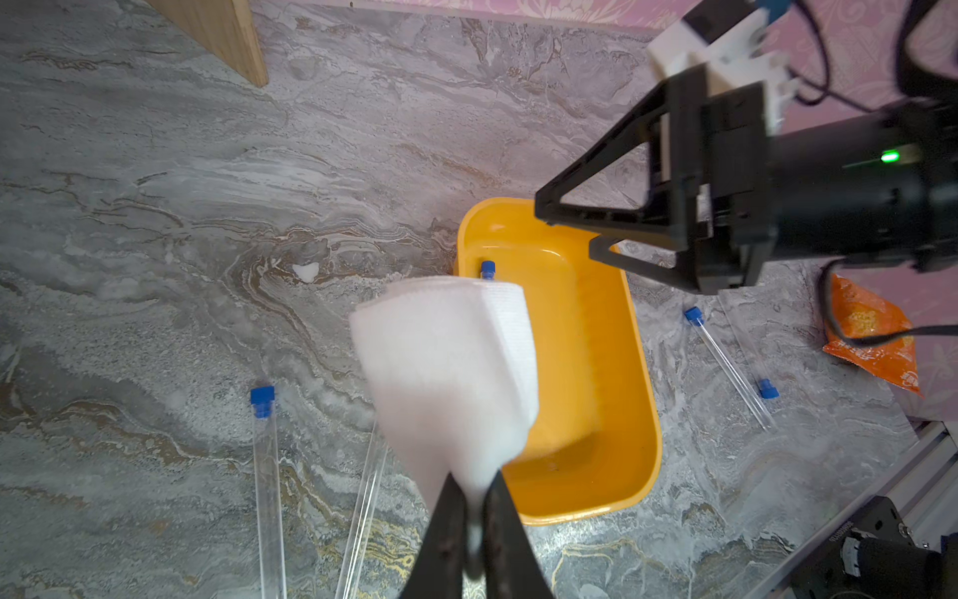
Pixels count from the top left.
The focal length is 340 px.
Question: The test tube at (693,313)'s position minus the fingertip position, in camera axes x right, y down, z forward, units of centimetres: what is it?
Answer: 26.4, -2.9, 30.9

